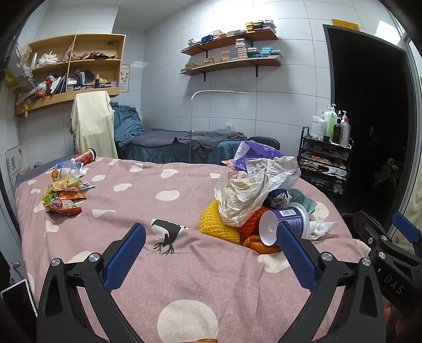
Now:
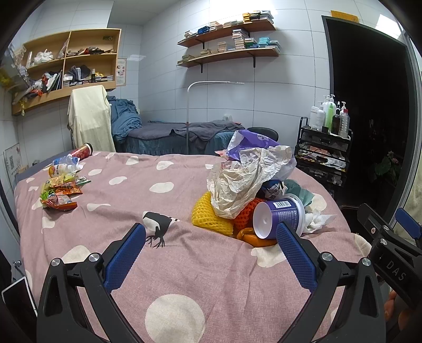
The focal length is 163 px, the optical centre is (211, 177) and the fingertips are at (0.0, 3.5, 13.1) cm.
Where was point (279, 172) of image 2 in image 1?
[285, 182]
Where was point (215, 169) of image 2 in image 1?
[222, 179]
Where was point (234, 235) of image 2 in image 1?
[241, 242]
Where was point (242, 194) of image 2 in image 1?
[249, 203]
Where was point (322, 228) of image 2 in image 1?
[325, 235]
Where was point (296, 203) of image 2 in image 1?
[301, 212]
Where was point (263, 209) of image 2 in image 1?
[269, 217]
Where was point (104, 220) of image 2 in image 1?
[111, 226]
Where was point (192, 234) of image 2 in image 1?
[201, 241]
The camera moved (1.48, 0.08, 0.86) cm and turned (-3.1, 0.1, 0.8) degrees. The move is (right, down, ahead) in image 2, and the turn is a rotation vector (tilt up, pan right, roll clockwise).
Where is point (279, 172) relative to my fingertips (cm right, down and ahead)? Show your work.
In image 1: (285, 182)
Lens distortion: small
With the camera's turn undone = (285, 182) rotated by (3.1, -0.1, -0.8) degrees = (285, 172)
Disparity in x = 285 - 279 = 6 px, too small to triangulate
Depth by eye ≈ 28.1 cm
Right of the camera ≈ 12.6 cm
Down from the camera ≈ -0.9 cm
From the fingertips = (right, down, depth) - fingertips = (12.6, -0.9, 28.1) - (0.0, 3.5, 13.1) = (12.6, -4.4, 15.0) cm
Would the fingertips close on that exact spot? no
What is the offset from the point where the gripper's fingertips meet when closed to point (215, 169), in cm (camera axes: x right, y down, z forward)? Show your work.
In image 1: (222, 179)
Lens distortion: small
With the camera's turn undone = (222, 179) rotated by (3.1, -0.1, -0.8) degrees = (222, 170)
Disparity in x = 222 - 215 = 7 px, too small to triangulate
Depth by eye ≈ 33.8 cm
Right of the camera = (x - centre x) * depth / focal length = (215 - 211) * 33.8 / 163 = 0.8 cm
Down from the camera = (y - centre y) * depth / focal length = (169 - 177) * 33.8 / 163 = -1.7 cm
From the fingertips = (right, down, depth) - fingertips = (0.8, -1.7, 33.8) - (0.0, 3.5, 13.1) = (0.8, -5.2, 20.7) cm
Would the fingertips close on that exact spot? no
